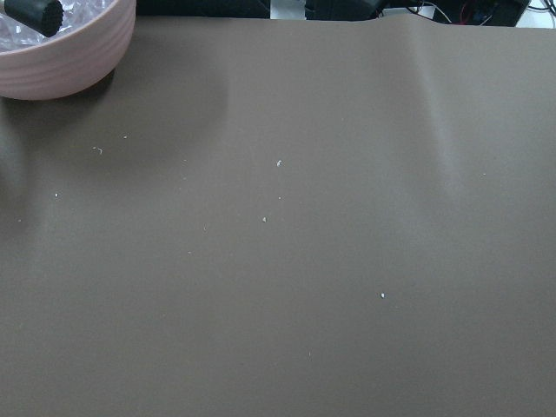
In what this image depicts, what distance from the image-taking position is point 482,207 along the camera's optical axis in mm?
359

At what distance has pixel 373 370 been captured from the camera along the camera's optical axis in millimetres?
291

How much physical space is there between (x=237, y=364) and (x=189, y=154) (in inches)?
7.54

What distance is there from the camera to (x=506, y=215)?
1.168 ft

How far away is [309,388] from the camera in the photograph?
284 millimetres

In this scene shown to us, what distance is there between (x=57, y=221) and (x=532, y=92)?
0.484 m

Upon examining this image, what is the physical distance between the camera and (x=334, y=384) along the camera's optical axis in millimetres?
286

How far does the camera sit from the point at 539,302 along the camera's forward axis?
1.047 feet

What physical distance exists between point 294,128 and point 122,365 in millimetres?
253

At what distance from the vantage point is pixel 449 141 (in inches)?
15.50

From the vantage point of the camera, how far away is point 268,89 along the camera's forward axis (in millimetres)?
417

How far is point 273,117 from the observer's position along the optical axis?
0.400m

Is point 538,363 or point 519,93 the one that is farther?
point 519,93

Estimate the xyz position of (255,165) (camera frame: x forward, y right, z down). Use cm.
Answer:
(37.2, -2.1, -4.2)

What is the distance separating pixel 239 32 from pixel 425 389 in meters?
0.399

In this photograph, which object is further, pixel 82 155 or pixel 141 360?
pixel 82 155

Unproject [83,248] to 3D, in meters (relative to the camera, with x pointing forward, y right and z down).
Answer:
(0.328, -0.158, 0.031)

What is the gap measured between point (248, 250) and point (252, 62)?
219mm

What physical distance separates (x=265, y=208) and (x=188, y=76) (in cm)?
17.6

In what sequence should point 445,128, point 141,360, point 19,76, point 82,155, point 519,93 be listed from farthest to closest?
point 519,93, point 445,128, point 82,155, point 19,76, point 141,360

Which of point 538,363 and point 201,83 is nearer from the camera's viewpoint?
point 538,363

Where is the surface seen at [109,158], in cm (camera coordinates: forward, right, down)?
(37.0, -15.4, -4.8)

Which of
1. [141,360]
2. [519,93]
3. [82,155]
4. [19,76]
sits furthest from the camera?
[519,93]
